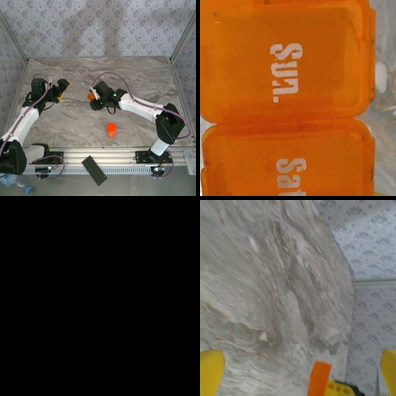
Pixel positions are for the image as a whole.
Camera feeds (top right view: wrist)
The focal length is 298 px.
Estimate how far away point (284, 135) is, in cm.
6.6
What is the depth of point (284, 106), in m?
0.07
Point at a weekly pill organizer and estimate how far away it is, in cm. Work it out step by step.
Position in the image: (286, 177)
Opposite edges: (207, 131), (368, 131)
Size in pixels = 368 - 207 = 161 px
Physical size ≈ 3.6 cm
Depth = focal length · physical size / size in pixels = 298 · 3.6 / 161 = 6.7 cm
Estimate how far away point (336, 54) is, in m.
0.06
